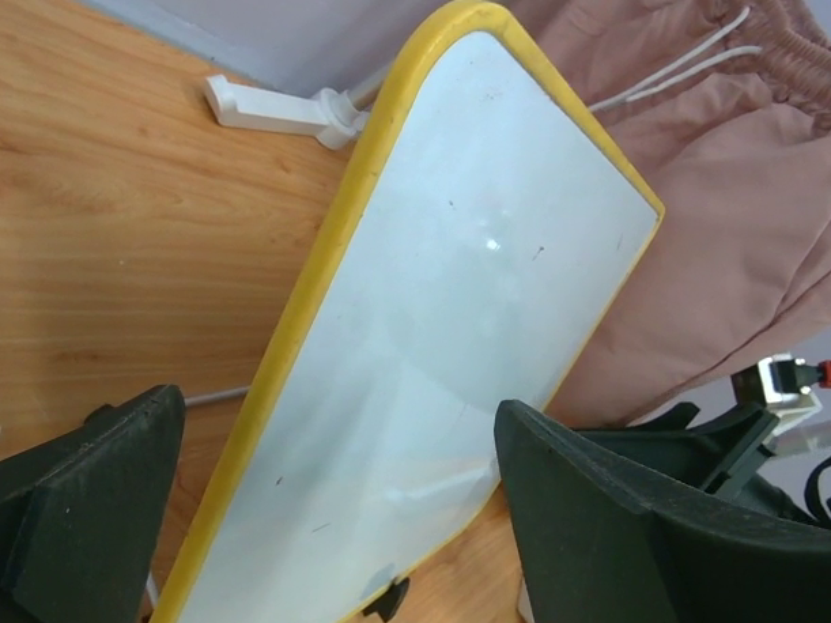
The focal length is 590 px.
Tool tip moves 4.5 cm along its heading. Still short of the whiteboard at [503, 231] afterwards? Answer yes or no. Yes
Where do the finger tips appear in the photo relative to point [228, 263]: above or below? Below
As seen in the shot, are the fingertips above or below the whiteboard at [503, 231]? Below
